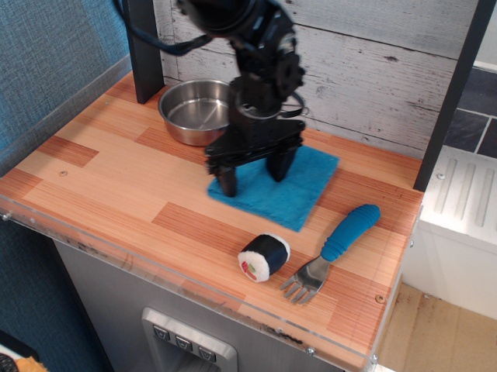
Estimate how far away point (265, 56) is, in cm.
32.1
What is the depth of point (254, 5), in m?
0.264
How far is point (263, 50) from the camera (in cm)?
31.4
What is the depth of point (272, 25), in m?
0.306
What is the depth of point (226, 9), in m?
0.258
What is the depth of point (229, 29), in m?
0.268
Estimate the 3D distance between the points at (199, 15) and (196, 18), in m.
0.003
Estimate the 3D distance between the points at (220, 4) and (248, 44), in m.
0.051
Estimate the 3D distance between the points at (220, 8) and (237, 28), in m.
0.034
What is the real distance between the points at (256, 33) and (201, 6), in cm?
5.3
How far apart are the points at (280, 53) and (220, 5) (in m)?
0.088
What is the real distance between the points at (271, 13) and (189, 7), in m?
0.060
